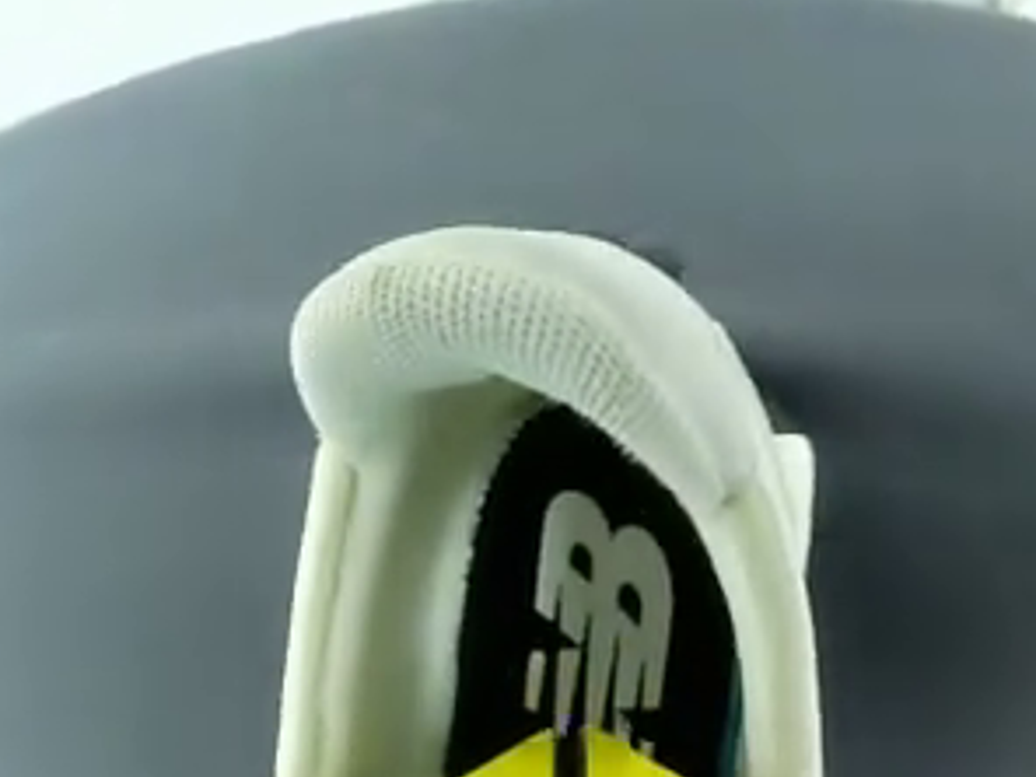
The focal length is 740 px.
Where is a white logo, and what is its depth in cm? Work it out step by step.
Position in the image: (600, 575)
Opposite edges: (537, 609), (669, 622)
Size in the image = sqrt((669 - 537)**2 + (622 - 609)**2) = 133 px
Physical size ~ 2.4 cm
Distance from the camera = focal length * physical size / size in the image = 740 * 2.4 / 133 = 13.4 cm
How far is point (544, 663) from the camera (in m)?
0.130
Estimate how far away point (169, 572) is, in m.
0.194
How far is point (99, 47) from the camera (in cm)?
123.4
